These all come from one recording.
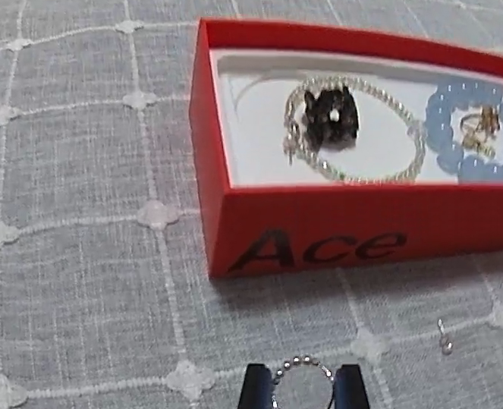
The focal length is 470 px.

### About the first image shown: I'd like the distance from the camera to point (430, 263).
203 millimetres

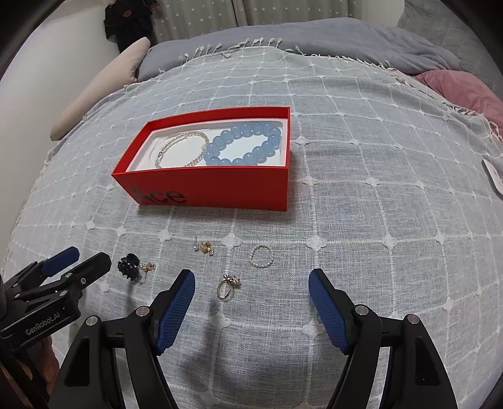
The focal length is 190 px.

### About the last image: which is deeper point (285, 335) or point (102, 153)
Point (102, 153)

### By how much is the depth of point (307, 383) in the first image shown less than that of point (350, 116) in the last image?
73 millimetres

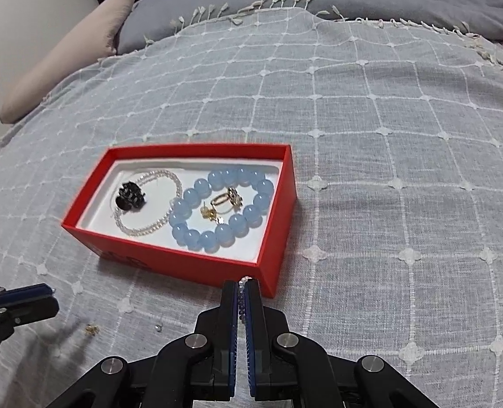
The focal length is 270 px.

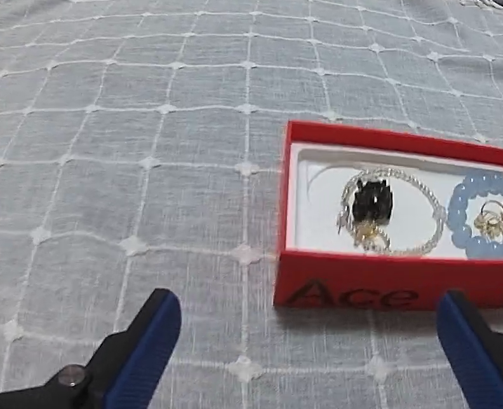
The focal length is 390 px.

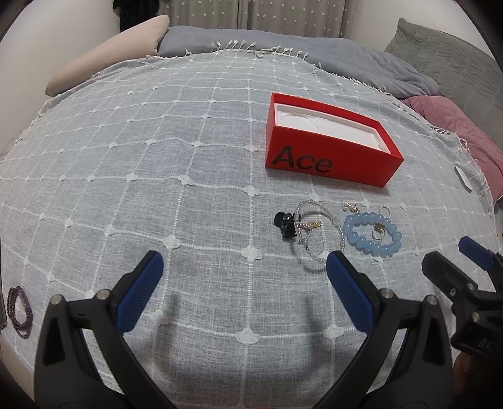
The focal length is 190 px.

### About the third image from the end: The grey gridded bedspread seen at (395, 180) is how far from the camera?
212 millimetres

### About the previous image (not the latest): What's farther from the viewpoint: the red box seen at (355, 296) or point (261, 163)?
Point (261, 163)

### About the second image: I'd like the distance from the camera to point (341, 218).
163 millimetres

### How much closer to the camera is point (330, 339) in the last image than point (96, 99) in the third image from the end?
389 millimetres

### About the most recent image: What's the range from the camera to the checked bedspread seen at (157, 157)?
223 millimetres

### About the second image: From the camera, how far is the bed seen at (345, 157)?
199 millimetres

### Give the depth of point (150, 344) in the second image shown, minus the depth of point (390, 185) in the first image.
-90 millimetres

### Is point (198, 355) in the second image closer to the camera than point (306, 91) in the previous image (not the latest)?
Yes

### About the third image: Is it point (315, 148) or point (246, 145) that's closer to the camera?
Point (246, 145)

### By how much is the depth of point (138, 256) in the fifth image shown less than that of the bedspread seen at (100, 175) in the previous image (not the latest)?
125 millimetres

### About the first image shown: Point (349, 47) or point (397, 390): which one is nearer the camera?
Point (397, 390)

